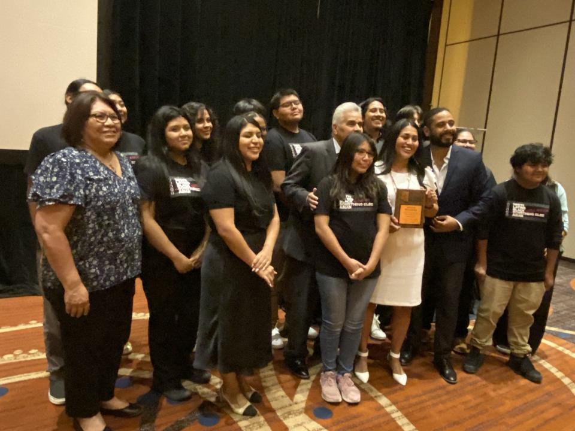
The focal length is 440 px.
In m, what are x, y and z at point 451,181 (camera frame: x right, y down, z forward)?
(0.94, -0.19, 2.50)

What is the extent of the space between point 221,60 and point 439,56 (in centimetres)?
385

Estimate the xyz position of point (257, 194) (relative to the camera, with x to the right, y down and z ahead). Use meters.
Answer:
(-0.14, -0.09, 1.98)

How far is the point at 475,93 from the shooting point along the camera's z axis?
6543 mm

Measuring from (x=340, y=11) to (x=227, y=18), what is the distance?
1.70m

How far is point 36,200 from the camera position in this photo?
5.10 feet

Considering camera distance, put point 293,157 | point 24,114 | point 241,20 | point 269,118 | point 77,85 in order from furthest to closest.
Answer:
1. point 241,20
2. point 269,118
3. point 24,114
4. point 293,157
5. point 77,85

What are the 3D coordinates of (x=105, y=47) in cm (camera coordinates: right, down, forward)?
(-170, -157, 406)

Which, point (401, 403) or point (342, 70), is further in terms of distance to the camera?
point (342, 70)

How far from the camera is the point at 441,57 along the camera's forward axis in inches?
273

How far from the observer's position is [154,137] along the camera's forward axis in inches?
80.9

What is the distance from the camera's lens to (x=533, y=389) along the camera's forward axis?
2559mm

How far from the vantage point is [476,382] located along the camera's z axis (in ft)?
8.55

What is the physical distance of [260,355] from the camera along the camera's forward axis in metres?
2.08

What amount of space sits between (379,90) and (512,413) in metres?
5.00

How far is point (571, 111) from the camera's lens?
17.6 ft

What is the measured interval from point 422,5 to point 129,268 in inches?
251

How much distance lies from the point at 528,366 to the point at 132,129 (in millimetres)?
3922

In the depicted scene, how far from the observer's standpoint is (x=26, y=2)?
334 cm

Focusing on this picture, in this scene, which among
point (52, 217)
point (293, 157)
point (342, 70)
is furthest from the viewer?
point (342, 70)

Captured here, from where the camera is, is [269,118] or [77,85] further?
[269,118]

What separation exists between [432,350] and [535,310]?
0.70 m

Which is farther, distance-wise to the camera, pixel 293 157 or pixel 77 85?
pixel 293 157
